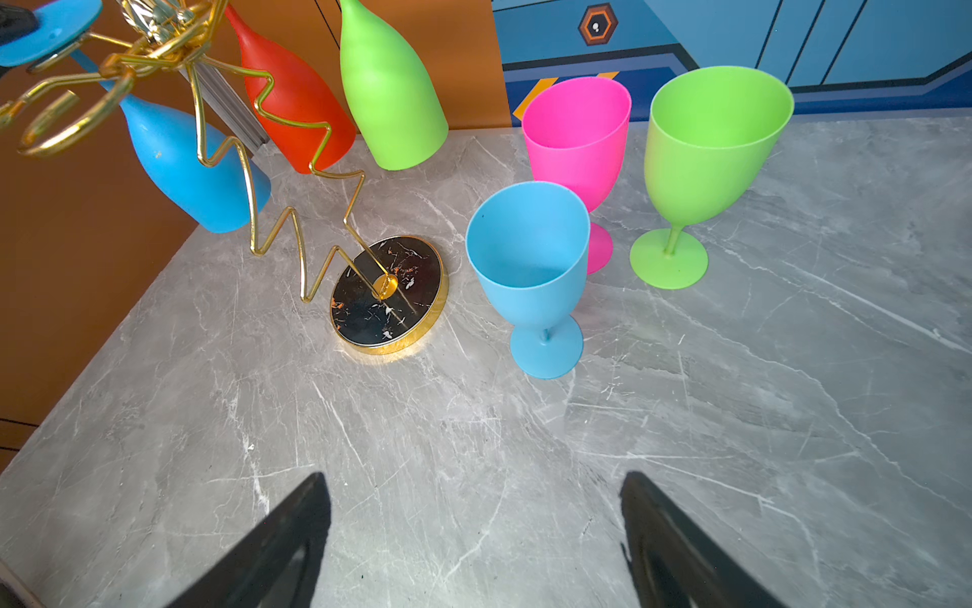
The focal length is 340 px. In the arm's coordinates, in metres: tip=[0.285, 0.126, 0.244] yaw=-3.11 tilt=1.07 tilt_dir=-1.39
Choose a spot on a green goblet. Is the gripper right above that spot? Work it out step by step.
Green goblet: pixel (720, 110)
Where the gripper would land: (546, 517)
Error right in the picture ≈ 0.179 m
Error up in the picture ≈ 0.246 m
Picture right, in the arm's axes = (cos(yaw), sin(yaw)) = (cos(-3.11), sin(-3.11)) = (-1.000, -0.032)
Picture up, in the arm's axes = (-sin(yaw), cos(yaw)) = (0.032, -1.000)
Move = error right × picture right + error up × picture up = 0.179 × (-1.000, -0.032) + 0.246 × (0.032, -1.000) = (-0.171, -0.252) m
New position = tip + move = (0.285, 0.126) + (-0.171, -0.252) = (0.114, -0.126) m
Length of the move = √((-0.171)² + (-0.252)²) = 0.305 m
Lined up (within 0.02 m)? 0.305 ≥ 0.02, so no
